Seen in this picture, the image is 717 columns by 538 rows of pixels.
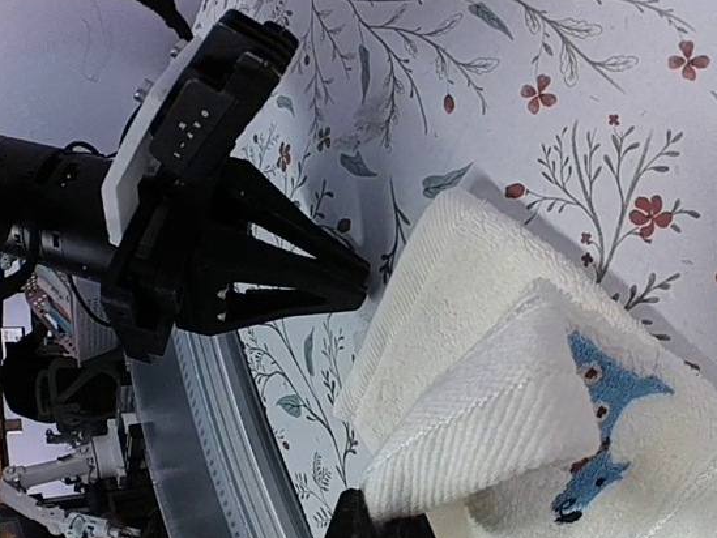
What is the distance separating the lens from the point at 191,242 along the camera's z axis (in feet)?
0.516

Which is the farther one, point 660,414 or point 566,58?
point 566,58

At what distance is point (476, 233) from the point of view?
15.0cm

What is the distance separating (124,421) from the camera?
32.16 inches

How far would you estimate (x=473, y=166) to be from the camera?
163mm

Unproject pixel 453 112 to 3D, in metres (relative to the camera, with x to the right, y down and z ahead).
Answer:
(0.038, -0.063, 0.170)

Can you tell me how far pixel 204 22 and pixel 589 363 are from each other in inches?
20.69

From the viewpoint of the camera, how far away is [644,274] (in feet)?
0.369

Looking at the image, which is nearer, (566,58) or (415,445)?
(415,445)

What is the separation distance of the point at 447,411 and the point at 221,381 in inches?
13.02

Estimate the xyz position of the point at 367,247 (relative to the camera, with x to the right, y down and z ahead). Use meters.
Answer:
(0.004, -0.010, 0.213)

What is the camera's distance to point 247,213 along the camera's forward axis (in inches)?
7.15

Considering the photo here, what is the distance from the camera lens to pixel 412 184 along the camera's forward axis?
18.9 centimetres

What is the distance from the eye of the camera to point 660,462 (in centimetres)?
9.4

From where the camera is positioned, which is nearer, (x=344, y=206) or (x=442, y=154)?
(x=442, y=154)

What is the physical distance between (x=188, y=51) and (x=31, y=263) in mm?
126

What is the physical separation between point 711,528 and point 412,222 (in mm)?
159

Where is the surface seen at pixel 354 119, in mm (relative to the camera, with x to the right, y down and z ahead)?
(-2, -77, 220)

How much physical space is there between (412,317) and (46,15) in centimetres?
61.7

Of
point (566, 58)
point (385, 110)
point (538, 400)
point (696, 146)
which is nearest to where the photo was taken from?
point (538, 400)

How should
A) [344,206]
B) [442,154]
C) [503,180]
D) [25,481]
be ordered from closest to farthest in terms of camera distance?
[503,180] < [442,154] < [344,206] < [25,481]

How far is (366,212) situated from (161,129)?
11.6cm

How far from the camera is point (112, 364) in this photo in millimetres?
2164
